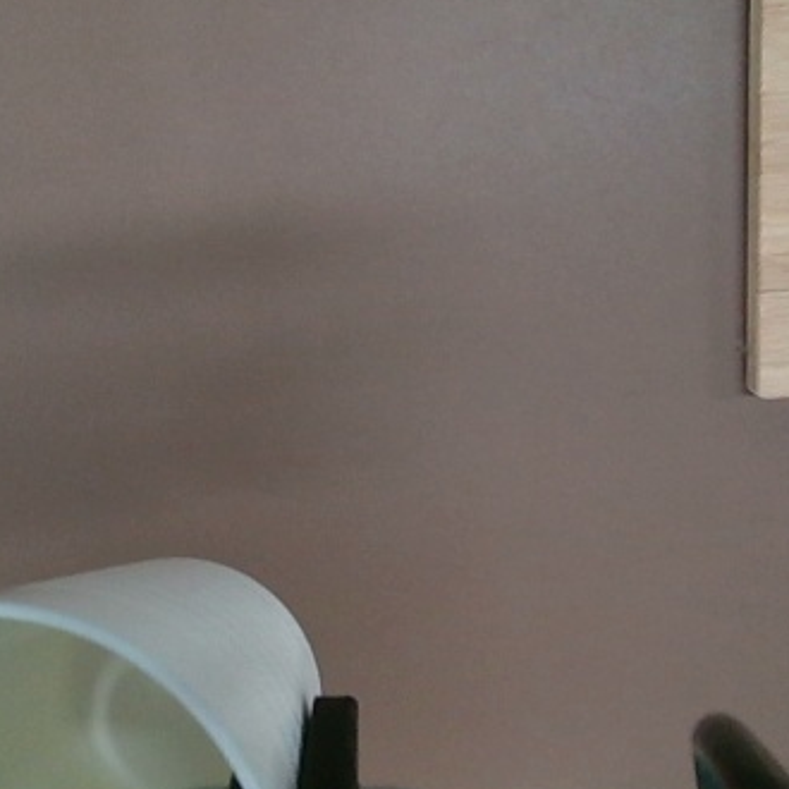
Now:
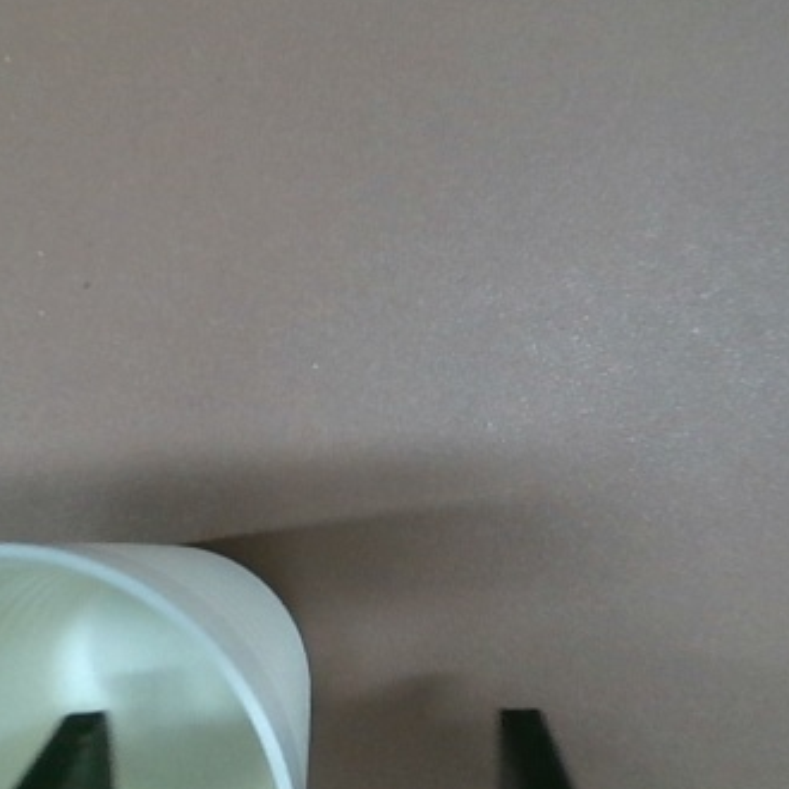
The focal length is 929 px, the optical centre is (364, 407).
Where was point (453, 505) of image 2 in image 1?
[437, 161]
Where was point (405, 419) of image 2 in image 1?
[417, 124]
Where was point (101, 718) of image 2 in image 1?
on the gripper
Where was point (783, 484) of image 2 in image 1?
[574, 151]
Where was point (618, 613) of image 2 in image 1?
[504, 207]
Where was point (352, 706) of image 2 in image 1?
[394, 248]
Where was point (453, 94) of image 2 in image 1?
out of view
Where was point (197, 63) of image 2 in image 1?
out of view
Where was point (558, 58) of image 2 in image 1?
out of view
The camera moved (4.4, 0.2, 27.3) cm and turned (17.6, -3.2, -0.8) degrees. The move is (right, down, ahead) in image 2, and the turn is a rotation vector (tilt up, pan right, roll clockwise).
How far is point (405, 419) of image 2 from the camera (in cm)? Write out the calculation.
Same point in image 1: (417, 124)
Lens distortion: small
Corrected for the turn = (417, 124) rotated by (-17.6, 3.2, 0.8) degrees = (468, 418)
Parallax in x = 468 - 405 = 63 px
Pixels from centre = 468 - 364 = 104 px
Depth = (focal length · move right - pixels from centre · move ahead) / parallax = (929 · 4.4 - 104 · 27.3) / 63 = (4087.6 - 2839.2) / 63 = 1248.4 / 63 = 19.8 cm
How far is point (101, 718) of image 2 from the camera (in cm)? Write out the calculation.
Same point in image 1: it moves with the camera, so can't triangulate
Depth by eye ≈ 15.1 cm
